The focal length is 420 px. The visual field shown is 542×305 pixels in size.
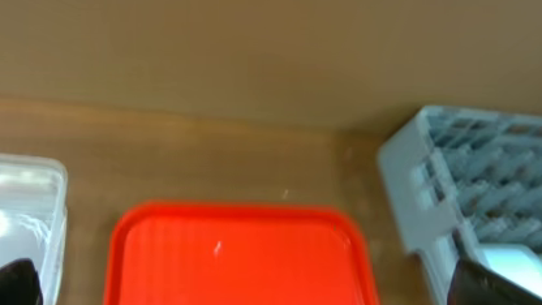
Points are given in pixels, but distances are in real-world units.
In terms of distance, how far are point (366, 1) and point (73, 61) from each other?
33.1 centimetres

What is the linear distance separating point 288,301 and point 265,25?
304 mm

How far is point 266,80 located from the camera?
52.5 cm

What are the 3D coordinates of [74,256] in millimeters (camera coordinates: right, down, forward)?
(-207, 109, 440)

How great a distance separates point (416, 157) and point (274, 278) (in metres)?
0.237

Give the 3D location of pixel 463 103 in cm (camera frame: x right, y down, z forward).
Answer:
(26.8, -6.9, 60.2)

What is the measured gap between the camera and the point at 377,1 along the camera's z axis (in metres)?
0.436

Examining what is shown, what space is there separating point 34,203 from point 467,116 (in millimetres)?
553

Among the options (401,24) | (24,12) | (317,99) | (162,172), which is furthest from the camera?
(317,99)

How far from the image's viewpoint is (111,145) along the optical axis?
0.520 metres

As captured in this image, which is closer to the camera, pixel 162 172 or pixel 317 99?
pixel 162 172

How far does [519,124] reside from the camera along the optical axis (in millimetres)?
618

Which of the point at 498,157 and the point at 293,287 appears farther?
the point at 498,157

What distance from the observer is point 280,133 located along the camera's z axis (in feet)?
1.988

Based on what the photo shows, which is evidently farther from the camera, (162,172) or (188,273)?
(162,172)

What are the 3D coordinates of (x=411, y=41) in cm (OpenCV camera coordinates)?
(16.1, -12.9, 48.9)

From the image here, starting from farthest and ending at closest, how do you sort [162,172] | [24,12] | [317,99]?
[317,99] > [162,172] > [24,12]

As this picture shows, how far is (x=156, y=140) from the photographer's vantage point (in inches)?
21.34

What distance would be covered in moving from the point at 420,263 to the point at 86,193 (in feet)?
1.379

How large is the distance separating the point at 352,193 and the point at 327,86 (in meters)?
0.150

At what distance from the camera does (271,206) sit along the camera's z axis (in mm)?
521

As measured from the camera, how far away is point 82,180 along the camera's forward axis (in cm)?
48.6

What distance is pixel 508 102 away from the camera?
60.8cm
